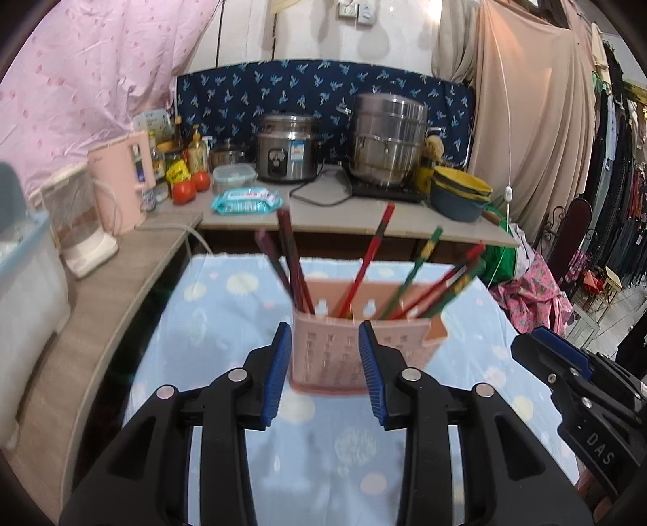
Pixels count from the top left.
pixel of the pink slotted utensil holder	<336, 356>
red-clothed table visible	No
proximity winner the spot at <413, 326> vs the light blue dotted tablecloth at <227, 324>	The spot at <413, 326>
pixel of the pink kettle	<121, 178>
